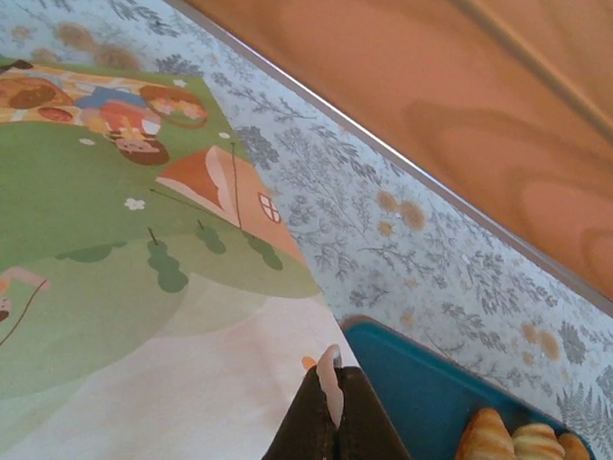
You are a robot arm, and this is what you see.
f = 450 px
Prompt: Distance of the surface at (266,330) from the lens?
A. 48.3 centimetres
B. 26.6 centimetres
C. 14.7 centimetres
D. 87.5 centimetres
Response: B

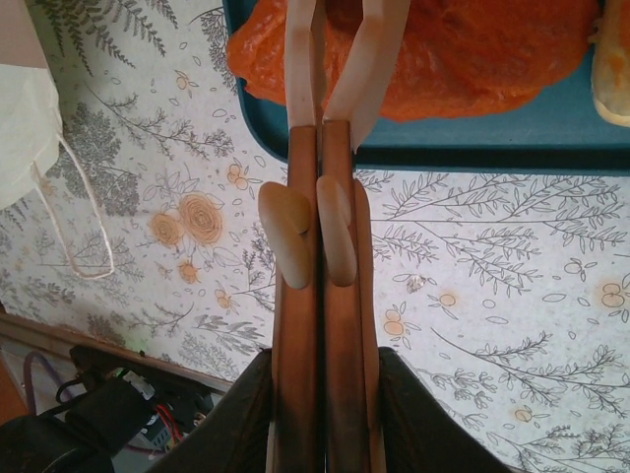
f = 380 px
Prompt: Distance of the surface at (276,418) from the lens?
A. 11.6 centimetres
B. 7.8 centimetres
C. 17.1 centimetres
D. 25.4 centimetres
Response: B

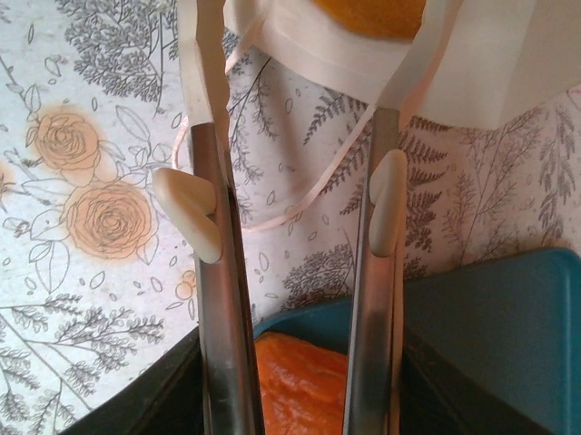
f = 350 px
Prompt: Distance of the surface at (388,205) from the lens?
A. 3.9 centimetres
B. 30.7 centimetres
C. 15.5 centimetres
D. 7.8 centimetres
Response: D

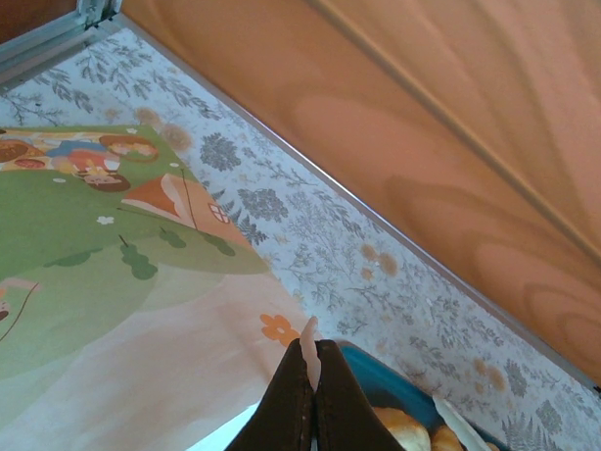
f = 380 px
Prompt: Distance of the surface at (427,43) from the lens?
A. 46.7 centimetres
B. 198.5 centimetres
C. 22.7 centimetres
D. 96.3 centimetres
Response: A

